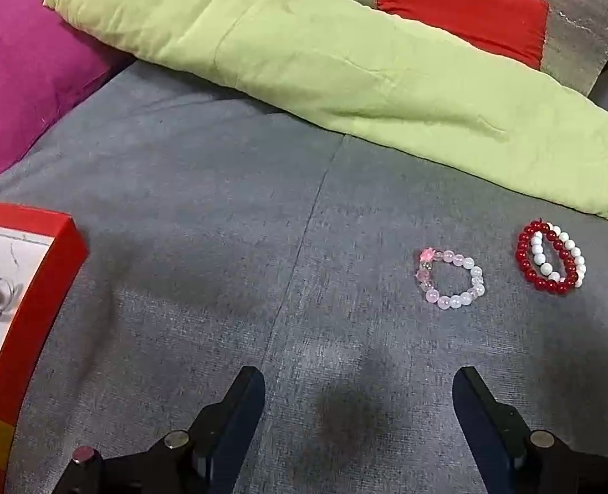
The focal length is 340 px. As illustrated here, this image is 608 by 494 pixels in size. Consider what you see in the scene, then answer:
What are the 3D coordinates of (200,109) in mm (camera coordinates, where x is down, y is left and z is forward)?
(-134, 104, 304)

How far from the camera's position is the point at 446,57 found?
0.28 m

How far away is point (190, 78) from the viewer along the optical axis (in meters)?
0.33

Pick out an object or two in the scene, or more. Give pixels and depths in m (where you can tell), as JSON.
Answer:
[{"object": "folded light green quilt", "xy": [356, 70], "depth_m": 0.264}, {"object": "pale pink bead bracelet", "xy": [449, 279]}, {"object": "red box", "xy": [29, 324]}, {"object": "white bead bracelet", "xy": [561, 258]}]

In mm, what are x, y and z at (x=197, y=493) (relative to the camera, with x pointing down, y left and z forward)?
(55, 27, 61)

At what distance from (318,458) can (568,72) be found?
98.2 centimetres

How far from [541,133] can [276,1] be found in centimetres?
30.5

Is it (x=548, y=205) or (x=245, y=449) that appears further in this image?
(x=548, y=205)

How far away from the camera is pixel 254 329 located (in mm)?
165

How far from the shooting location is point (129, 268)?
0.592ft

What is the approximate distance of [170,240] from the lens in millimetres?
198

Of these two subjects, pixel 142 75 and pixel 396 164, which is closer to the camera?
pixel 396 164

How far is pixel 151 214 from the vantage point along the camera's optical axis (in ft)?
0.69

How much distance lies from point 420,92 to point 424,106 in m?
0.01

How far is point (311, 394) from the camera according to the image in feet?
0.47

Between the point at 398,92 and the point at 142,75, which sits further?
the point at 142,75

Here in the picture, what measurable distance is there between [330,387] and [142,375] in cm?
9.1

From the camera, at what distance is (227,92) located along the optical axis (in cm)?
33.0
